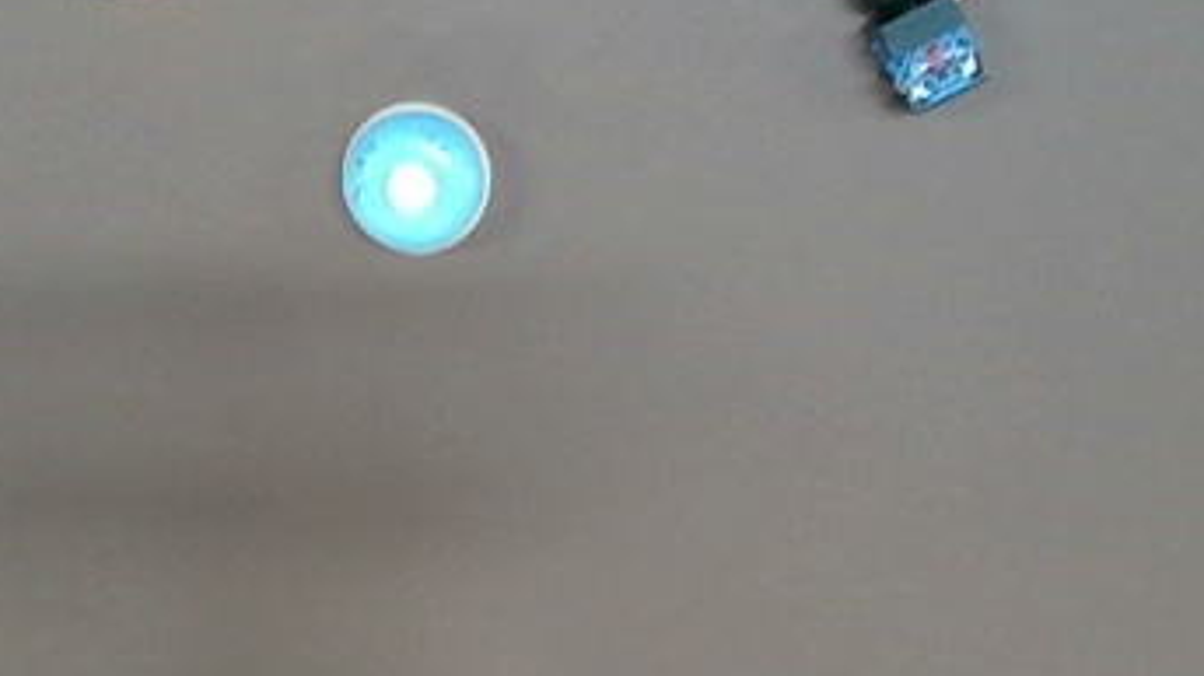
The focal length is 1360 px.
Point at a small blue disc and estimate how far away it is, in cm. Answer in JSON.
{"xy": [414, 180], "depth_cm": 55.0}
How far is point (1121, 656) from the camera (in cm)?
62.5
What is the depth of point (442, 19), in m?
0.571
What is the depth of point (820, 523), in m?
0.617
